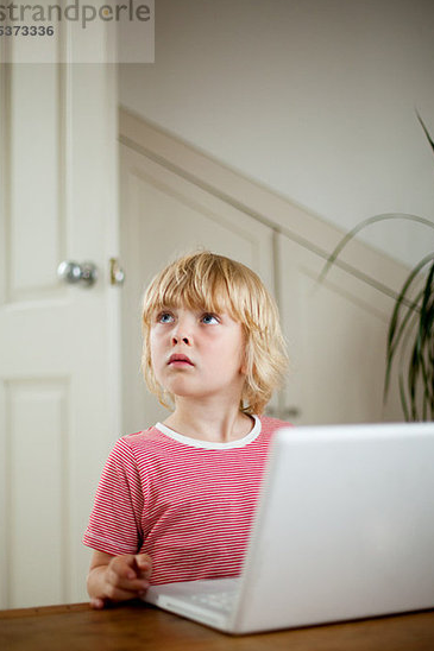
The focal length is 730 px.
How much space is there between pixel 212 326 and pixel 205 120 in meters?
1.43

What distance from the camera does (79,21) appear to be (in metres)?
1.68

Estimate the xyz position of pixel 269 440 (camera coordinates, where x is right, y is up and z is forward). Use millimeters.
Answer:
(85, -186, 1182)

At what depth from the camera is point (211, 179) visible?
7.71 feet

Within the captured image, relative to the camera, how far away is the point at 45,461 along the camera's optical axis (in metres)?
1.64

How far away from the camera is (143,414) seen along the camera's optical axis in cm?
220

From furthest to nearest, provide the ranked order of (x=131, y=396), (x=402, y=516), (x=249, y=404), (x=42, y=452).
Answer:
(x=131, y=396)
(x=42, y=452)
(x=249, y=404)
(x=402, y=516)

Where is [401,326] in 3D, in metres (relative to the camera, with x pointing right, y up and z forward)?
(0.60, 0.00, 2.36)

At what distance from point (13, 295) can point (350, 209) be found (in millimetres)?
1221

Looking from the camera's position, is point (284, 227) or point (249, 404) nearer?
point (249, 404)

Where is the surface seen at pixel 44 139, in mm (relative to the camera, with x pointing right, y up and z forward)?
(-416, 448, 1758)

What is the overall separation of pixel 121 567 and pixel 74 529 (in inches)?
35.7

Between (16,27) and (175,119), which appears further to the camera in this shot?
(175,119)

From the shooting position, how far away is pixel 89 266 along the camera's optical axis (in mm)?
1629

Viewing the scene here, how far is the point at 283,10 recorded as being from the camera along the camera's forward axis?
250cm

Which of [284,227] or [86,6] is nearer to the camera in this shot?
[86,6]

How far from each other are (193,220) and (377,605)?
179cm

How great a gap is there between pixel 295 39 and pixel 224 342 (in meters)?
1.73

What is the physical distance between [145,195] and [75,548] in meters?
1.15

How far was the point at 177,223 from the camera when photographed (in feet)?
7.61

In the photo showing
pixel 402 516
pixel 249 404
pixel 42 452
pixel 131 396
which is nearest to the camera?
pixel 402 516

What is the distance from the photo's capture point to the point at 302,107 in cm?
247

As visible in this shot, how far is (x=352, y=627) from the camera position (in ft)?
2.07
